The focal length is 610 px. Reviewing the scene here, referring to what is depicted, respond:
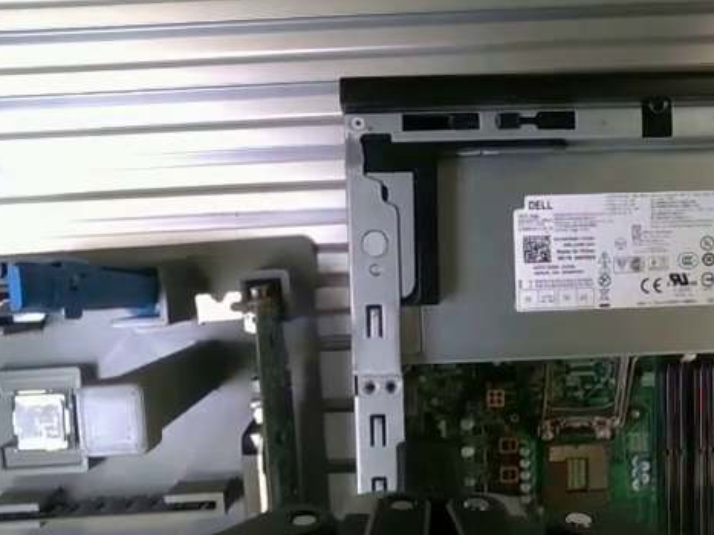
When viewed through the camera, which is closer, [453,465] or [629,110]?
[453,465]

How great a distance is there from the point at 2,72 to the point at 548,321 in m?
0.36

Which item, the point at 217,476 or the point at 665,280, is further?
the point at 217,476

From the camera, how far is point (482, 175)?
221 mm

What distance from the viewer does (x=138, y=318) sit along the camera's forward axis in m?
0.34

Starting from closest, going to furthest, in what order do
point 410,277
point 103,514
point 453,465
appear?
point 453,465 < point 410,277 < point 103,514

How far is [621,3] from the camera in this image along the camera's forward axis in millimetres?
371

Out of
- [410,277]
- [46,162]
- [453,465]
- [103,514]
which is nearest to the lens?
[453,465]

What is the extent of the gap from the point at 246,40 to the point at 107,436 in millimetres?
252

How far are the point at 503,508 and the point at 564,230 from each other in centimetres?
13.0

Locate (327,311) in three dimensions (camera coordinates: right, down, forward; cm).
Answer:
(-1.8, 2.8, 37.9)

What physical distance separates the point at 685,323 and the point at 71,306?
0.24 metres

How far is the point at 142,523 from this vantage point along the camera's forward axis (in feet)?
1.20

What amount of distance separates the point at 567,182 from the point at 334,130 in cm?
19.0

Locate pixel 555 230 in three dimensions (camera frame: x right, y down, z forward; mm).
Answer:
(73, -14, 220)

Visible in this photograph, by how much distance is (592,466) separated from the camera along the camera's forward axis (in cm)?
36.0

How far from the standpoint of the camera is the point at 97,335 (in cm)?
37.5

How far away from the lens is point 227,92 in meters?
0.38

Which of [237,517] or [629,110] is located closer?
[629,110]

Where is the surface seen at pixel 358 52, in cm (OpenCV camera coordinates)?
(0.1, -13.2, 37.8)

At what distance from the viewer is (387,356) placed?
0.21 m

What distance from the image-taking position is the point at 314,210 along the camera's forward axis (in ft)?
1.24

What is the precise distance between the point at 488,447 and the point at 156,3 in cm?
34.0
